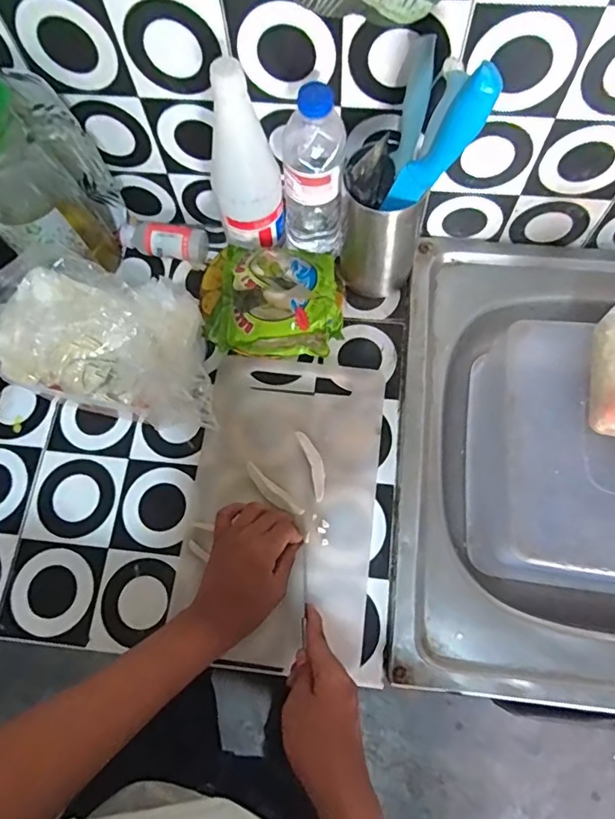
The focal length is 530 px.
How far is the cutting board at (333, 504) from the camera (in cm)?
57.3
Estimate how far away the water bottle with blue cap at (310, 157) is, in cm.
55.4
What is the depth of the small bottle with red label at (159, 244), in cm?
67.6
